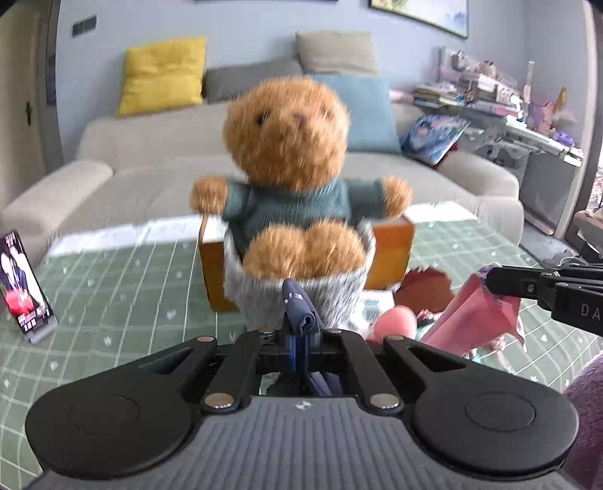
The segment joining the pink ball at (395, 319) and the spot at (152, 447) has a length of two hundred ninety-six millimetres.
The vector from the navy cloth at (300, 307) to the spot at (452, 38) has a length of two thousand eighty-eight millimetres.
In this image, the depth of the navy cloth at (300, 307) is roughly one hundred fourteen millimetres.
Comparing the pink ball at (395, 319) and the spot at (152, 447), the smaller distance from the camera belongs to the spot at (152, 447).
